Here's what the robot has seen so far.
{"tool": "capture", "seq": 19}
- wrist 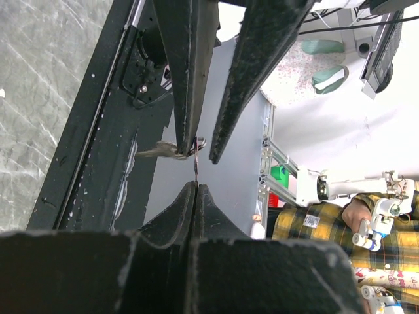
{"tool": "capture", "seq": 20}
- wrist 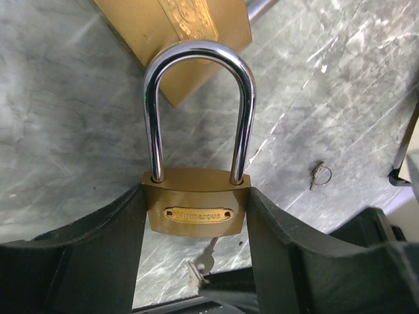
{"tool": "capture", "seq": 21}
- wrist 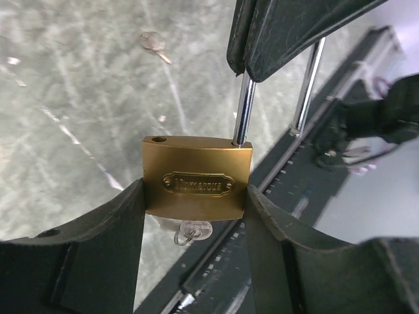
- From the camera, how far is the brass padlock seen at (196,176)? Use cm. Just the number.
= 13.3
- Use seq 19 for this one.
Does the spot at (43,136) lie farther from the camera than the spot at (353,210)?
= No.
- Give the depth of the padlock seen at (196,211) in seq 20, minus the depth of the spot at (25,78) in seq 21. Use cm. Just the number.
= -9.5
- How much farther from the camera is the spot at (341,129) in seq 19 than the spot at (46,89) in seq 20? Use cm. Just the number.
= 127.9
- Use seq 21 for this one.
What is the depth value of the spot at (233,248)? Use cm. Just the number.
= 33.7
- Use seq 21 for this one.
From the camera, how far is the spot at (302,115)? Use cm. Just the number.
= 14.4
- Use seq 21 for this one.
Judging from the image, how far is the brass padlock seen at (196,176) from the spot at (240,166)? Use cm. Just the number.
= 2.3
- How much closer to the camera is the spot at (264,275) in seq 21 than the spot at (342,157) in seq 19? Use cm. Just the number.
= 159.2
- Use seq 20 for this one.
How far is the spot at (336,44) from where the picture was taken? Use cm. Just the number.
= 17.8
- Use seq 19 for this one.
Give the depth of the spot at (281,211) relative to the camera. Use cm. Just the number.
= 100.9
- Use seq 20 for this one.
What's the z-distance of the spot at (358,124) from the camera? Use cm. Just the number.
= 27.0
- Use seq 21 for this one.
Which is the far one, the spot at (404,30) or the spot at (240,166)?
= spot at (404,30)
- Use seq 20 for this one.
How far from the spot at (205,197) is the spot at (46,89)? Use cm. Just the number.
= 8.2
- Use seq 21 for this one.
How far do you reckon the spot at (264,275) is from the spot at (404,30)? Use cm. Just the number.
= 70.1
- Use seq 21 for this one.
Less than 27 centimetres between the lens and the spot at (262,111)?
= No.
